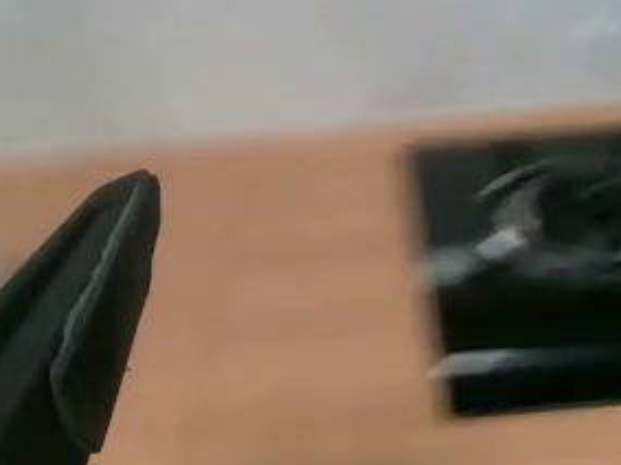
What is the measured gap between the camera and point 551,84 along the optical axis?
0.890 m

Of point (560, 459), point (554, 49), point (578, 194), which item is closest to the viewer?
point (560, 459)

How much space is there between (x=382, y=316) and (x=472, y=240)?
12.2 cm

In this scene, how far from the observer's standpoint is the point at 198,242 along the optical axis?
712 millimetres

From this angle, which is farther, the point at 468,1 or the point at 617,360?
the point at 468,1

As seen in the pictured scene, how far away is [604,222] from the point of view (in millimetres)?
634

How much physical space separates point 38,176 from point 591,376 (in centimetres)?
65.0

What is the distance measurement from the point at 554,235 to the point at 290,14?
0.415 meters

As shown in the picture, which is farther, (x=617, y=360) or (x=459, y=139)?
(x=459, y=139)

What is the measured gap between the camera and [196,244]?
709 mm

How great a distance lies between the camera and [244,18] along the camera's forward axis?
2.787ft

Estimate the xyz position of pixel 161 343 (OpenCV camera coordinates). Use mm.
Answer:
(-121, 91, 610)

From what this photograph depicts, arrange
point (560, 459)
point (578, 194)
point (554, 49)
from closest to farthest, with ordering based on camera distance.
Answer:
point (560, 459) < point (578, 194) < point (554, 49)

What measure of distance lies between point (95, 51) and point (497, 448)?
2.177 feet

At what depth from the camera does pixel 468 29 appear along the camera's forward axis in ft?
2.796

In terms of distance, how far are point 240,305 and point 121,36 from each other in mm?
413

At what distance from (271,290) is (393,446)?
0.196 m

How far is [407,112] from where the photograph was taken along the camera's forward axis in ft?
2.973

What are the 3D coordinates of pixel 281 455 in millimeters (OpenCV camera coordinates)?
(-18, 155, 507)

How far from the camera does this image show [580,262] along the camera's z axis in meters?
0.605

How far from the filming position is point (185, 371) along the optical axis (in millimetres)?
582

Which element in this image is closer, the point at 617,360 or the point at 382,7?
the point at 617,360

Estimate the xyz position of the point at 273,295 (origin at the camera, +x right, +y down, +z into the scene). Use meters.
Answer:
(-0.031, 0.054, 0.635)
